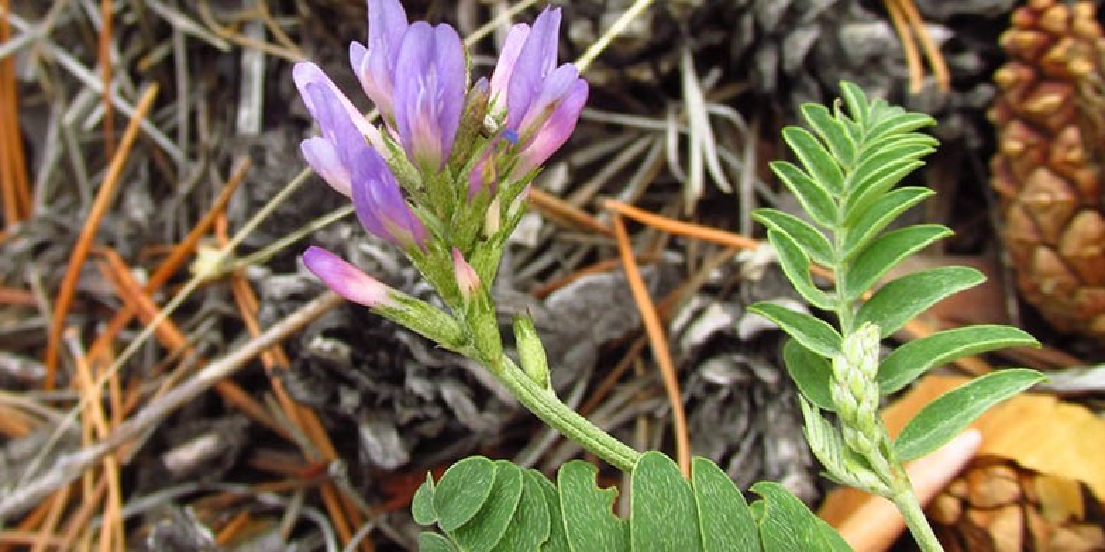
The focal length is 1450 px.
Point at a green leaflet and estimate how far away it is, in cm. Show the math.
Location: (945, 351)
Endpoints: (878, 372), (1026, 333)
Apparent size = sqrt((1026 - 878)**2 + (372 - 333)**2) = 153 px
True size ~ 1.5 cm
Distance from the camera = focal length * true size / apparent size = 1450 * 1.5 / 153 = 14.2 cm
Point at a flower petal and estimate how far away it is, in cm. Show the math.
Location: (429, 93)
Endpoints: (426, 168), (431, 27)
Apparent size = sqrt((431 - 426)**2 + (168 - 27)**2) = 141 px
True size ~ 1.2 cm
Distance from the camera = focal length * true size / apparent size = 1450 * 1.2 / 141 = 12.3 cm
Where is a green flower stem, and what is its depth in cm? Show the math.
Location: (564, 417)
Endpoints: (492, 369), (632, 466)
Apparent size = sqrt((632 - 492)**2 + (466 - 369)**2) = 170 px
True size ~ 1.5 cm
Distance from the camera = focal length * true size / apparent size = 1450 * 1.5 / 170 = 12.8 cm
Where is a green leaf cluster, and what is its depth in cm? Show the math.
Location: (864, 255)
Endpoints: (816, 106), (937, 447)
Apparent size = sqrt((937 - 816)**2 + (447 - 106)**2) = 362 px
True size ~ 3.7 cm
Distance from the camera = focal length * true size / apparent size = 1450 * 3.7 / 362 = 14.8 cm
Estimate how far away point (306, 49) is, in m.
0.221
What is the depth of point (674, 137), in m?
0.206
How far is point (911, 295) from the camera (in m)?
0.144
